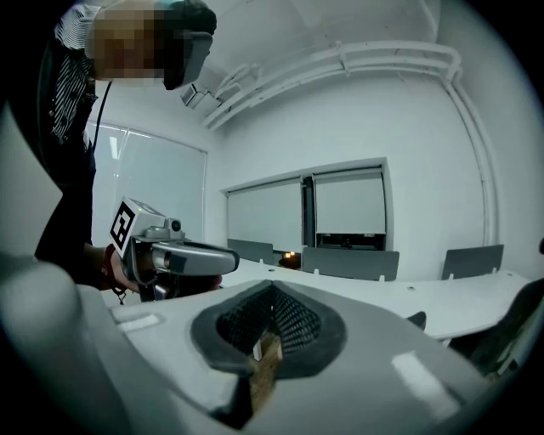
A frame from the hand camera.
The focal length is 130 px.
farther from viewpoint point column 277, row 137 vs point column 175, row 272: point column 277, row 137
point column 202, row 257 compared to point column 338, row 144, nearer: point column 202, row 257
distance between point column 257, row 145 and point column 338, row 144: 105 centimetres
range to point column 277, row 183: 160 centimetres
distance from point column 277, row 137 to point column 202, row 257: 167 centimetres
